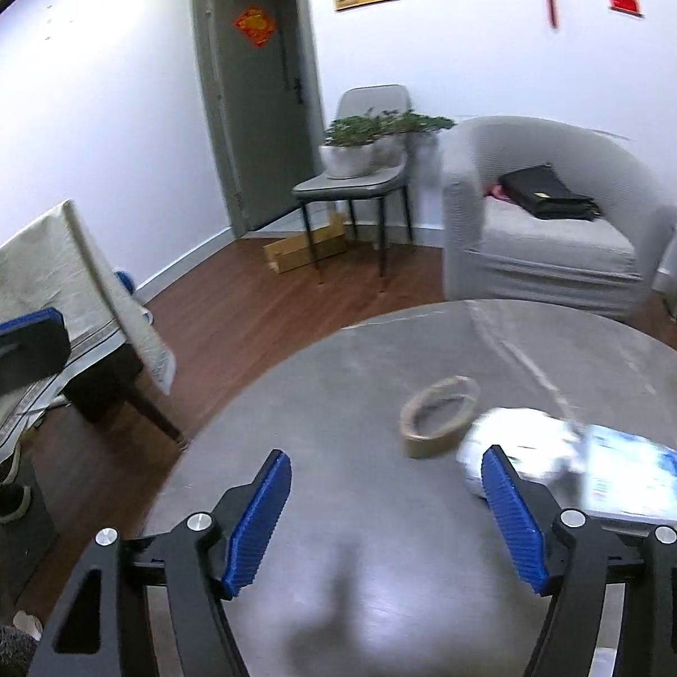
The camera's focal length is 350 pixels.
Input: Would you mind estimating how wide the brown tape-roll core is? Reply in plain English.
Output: Something like 43 millimetres.
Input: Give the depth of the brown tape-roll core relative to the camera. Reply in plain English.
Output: About 223 millimetres.
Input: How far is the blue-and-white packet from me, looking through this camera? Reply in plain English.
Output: Depth: 144 millimetres.
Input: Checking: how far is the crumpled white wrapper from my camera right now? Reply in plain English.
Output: Roughly 154 millimetres.
